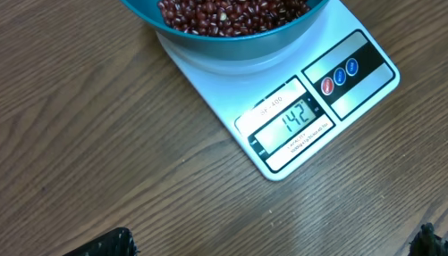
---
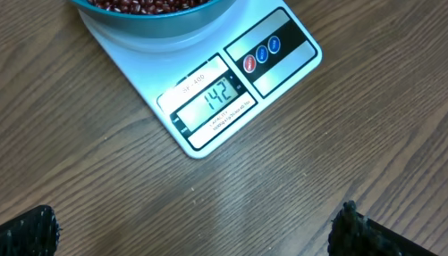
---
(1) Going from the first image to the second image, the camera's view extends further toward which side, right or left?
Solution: right
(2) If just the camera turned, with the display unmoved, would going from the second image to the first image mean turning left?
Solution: yes
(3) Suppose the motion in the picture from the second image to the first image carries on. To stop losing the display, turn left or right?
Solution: right
